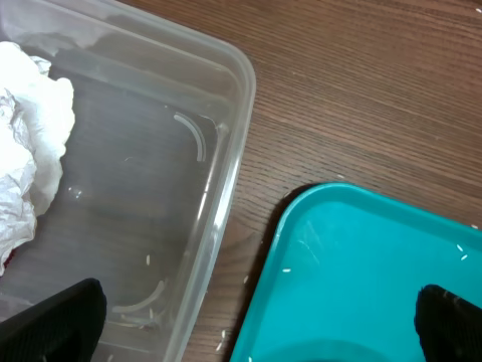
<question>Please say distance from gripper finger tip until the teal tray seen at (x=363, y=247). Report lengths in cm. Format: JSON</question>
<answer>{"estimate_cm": 18.6}</answer>
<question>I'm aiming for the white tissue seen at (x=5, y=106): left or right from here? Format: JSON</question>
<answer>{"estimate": "left"}</answer>
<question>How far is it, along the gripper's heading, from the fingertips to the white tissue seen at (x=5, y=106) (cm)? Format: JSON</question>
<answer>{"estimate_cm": 11.4}</answer>
